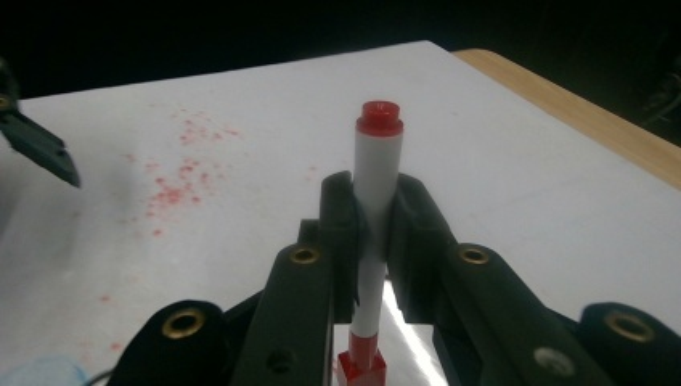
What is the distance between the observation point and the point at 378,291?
101 mm

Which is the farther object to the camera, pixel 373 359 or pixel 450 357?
pixel 373 359

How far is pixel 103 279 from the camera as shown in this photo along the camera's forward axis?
0.605 feet

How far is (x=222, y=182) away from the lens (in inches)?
9.56

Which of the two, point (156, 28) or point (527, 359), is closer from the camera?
point (527, 359)

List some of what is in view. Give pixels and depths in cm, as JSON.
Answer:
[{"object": "white marker", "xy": [378, 172], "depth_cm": 8.6}]

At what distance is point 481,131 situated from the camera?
0.976 ft

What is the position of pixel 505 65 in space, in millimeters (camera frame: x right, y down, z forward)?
(211, -162, 443)

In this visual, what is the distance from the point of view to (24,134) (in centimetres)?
16.8

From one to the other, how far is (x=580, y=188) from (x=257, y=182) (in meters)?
0.227

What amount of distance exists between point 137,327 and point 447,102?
30.2 cm

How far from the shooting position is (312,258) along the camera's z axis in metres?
0.072

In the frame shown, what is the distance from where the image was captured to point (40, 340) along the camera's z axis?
0.160 m

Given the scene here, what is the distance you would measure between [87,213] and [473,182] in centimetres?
25.7

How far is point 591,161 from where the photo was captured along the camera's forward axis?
269mm

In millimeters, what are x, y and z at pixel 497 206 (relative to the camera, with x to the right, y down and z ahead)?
(104, 9, 230)

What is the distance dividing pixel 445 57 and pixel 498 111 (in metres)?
0.128

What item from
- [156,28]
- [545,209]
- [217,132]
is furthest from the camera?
[156,28]
